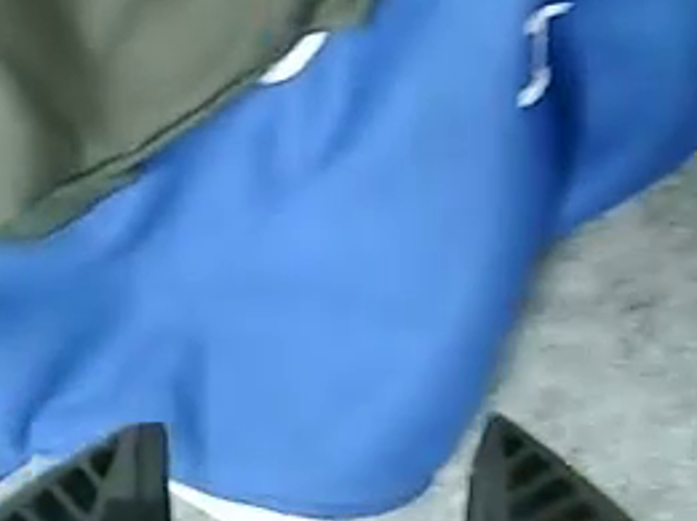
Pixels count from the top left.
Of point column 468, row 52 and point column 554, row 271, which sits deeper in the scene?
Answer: Point column 554, row 271.
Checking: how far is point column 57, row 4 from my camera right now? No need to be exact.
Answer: 21 cm.
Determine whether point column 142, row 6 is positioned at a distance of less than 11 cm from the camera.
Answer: No.
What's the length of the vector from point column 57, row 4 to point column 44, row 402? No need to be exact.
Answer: 9 cm.
